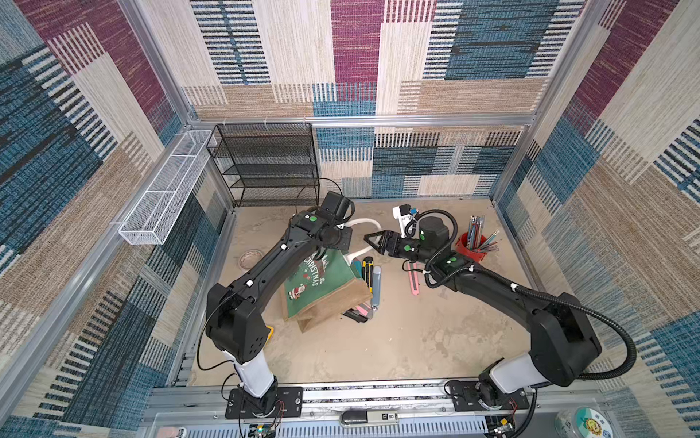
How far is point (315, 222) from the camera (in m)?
0.589
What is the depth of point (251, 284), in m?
0.473
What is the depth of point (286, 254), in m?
0.527
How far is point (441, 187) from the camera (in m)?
1.237
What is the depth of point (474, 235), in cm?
96.0
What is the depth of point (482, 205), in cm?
121.4
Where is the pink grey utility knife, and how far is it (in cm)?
(368, 312), 89.9 cm
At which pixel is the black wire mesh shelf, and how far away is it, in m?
(256, 164), 1.125 m
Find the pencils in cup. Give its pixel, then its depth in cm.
(475, 224), 94.8 cm
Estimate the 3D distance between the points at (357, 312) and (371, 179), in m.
0.573
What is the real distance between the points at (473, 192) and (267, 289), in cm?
107.4
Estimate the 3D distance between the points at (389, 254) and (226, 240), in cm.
73.7
